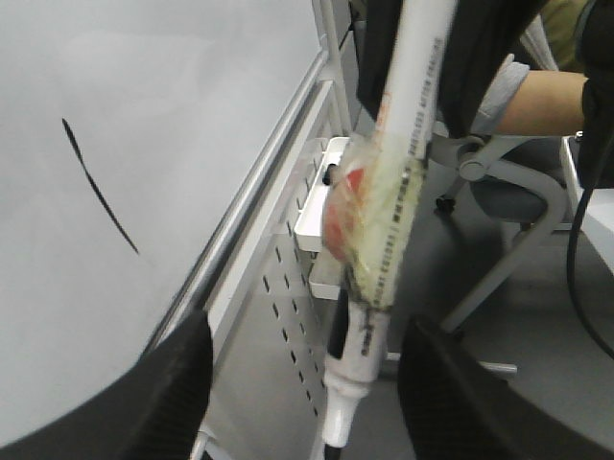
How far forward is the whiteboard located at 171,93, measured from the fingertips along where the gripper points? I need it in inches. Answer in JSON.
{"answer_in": 8.0}
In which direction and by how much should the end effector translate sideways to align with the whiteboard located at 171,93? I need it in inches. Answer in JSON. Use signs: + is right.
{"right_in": -3.2}
